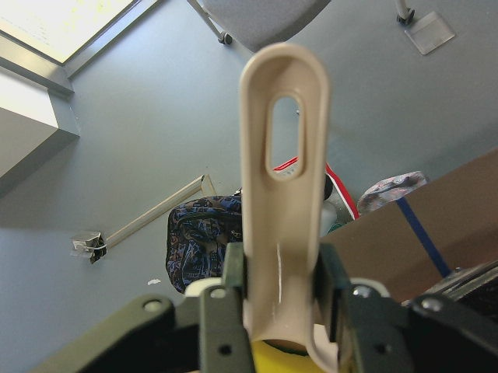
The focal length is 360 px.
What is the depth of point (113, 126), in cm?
185.3
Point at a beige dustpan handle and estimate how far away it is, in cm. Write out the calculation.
Location: (281, 206)
Edge pixels: (243, 196), (322, 196)
Apparent span = 322 − 243 = 79 px
Real span ≈ 3.0 cm
Depth = focal length × real span / apparent span = 360 × 3.0 / 79 = 13.7 cm
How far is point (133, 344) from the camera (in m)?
0.09
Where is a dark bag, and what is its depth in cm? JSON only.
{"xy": [203, 224], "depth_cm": 108.7}
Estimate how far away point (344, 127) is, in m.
1.30
